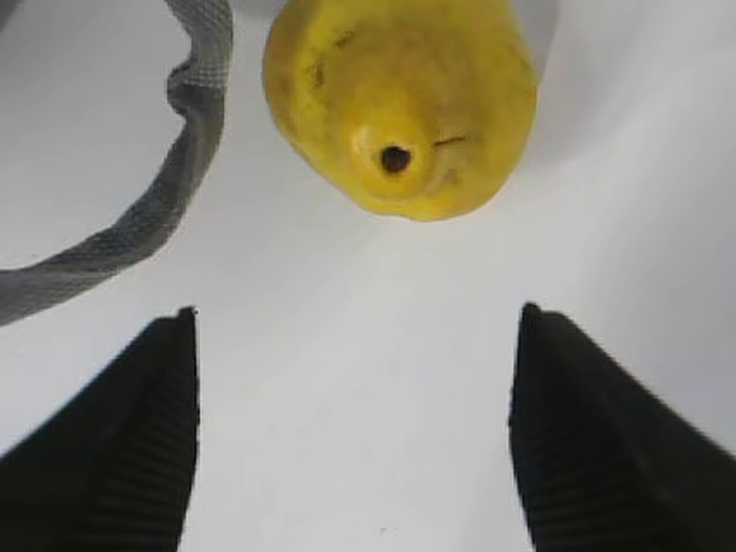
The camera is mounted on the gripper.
closer: pixel (x=578, y=394) or the pear at (x=402, y=76) ... pixel (x=578, y=394)
further back: pixel (x=118, y=363) or pixel (x=100, y=95) ... pixel (x=100, y=95)
pixel (x=561, y=237) z-depth (cm) ... 26
